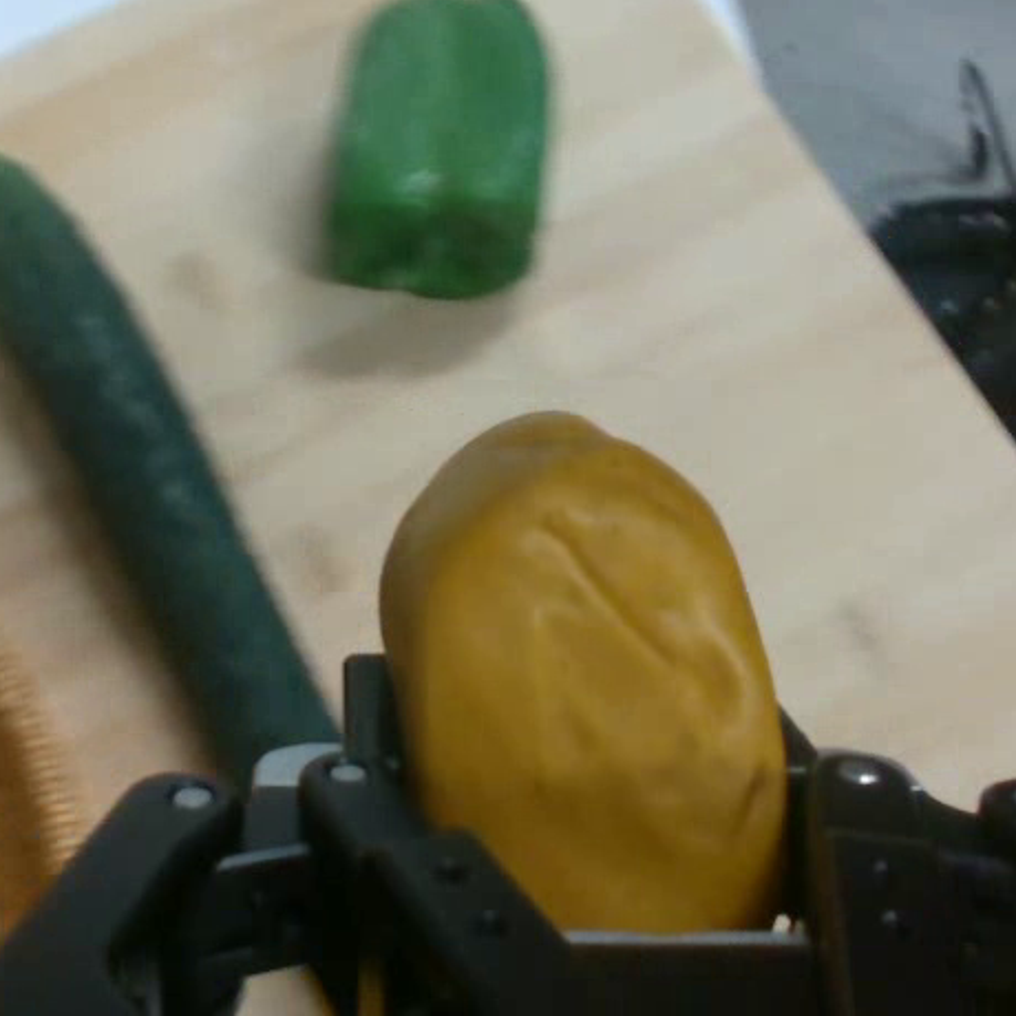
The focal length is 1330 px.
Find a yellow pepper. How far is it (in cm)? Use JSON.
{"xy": [588, 674], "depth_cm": 14.0}
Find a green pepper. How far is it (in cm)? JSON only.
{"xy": [438, 138], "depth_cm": 37.5}
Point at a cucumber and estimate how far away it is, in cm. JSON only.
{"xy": [135, 487], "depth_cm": 38.2}
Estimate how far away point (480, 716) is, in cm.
14.1
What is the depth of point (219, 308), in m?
0.42
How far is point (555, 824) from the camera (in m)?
0.14
